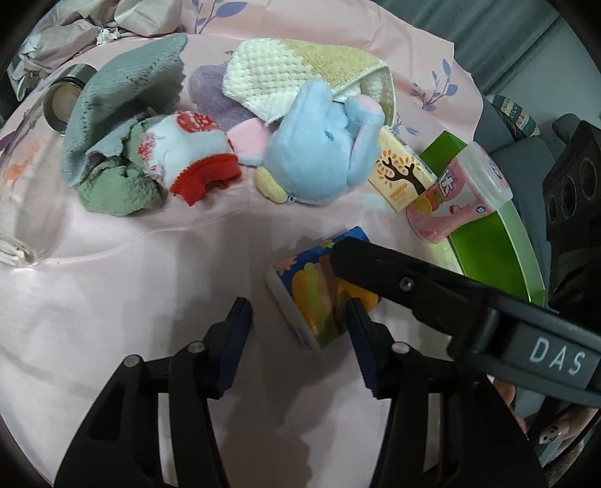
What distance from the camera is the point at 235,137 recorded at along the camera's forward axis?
0.16 metres

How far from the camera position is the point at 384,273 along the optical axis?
0.08 m

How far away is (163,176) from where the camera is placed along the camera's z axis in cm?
10.0

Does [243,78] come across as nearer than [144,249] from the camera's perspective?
No

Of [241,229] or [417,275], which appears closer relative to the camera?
[417,275]

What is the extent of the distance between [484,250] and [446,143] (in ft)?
0.43

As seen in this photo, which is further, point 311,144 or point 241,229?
point 241,229

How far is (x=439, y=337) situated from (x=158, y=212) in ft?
0.80

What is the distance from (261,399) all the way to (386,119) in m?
0.25

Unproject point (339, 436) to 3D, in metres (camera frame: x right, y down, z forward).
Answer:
(0.024, 0.120, 0.106)

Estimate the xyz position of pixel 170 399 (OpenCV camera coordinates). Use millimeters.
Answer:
(-40, 47, 50)

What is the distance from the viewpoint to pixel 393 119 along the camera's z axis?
192 mm

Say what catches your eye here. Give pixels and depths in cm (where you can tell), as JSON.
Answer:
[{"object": "pack", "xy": [315, 296], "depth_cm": 11.5}, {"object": "yellow-white towel", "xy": [301, 71], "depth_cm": 13.2}, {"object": "glass jar", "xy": [33, 161]}, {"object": "blue plush elephant", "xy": [319, 150], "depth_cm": 12.4}]

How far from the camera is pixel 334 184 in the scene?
141 mm

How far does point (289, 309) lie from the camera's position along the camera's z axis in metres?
0.12

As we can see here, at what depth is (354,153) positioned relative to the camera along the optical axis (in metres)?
0.14

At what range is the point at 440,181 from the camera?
0.18m

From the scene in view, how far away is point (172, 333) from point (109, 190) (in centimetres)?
9.2
